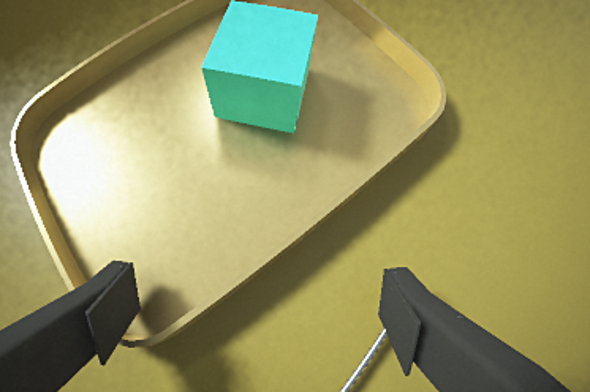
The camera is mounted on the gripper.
What is the vertical displacement of the cube at column 260, row 65 from the gripper axis in the tool frame (inches)?
3.6 inches up
Under 6 inches from my fingertips to the tray at column 201, row 173? Write 1 for yes and 0 for no.
1
Is point column 302, row 286 found on the right side of the jaws from the camera's view? Write 1 for yes and 0 for no.
1
What's the depth of the cube at column 260, row 65 in this frame (inches)?
approx. 5.7 inches
how much distance between gripper fingers and point column 339, row 337
In inches, please.
approx. 1.8 inches
Estimate how far point column 328, row 71 sits to the left or right of the gripper tips. In inches, please.
1.5 inches right
in gripper-cam coordinates, is point column 328, row 71 an up move or a down move?
up
